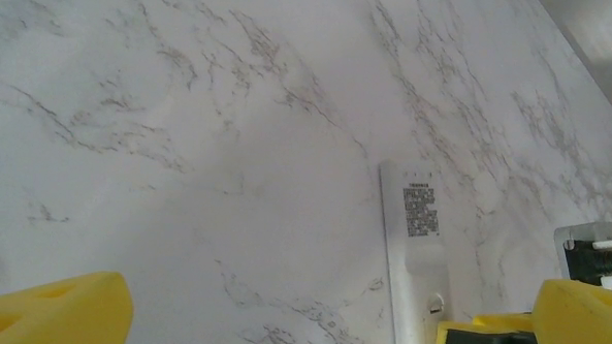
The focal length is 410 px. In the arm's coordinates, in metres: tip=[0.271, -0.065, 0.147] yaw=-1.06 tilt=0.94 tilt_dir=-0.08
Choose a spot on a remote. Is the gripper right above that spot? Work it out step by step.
Remote: pixel (410, 257)
Spot straight below the gripper: (169, 276)
Gap right in the picture: about 0.152 m
Gap up in the picture: about 0.011 m
Picture right, in the arm's axes = (cos(yaw), sin(yaw)) = (cos(-1.06), sin(-1.06)) = (0.489, -0.872)
Picture up, in the arm's axes = (-sin(yaw), cos(yaw)) = (0.872, 0.489)
Move = gap right * picture right + gap up * picture up = 0.152 * (0.489, -0.872) + 0.011 * (0.872, 0.489) = (0.084, -0.127) m
Goal = tip + move = (0.271, -0.065) + (0.084, -0.127) = (0.355, -0.192) m
Distance to move = sqrt(0.084^2 + (-0.127)^2) = 0.152 m
Lined up (within 0.02 m)? 0.152 >= 0.02, so no
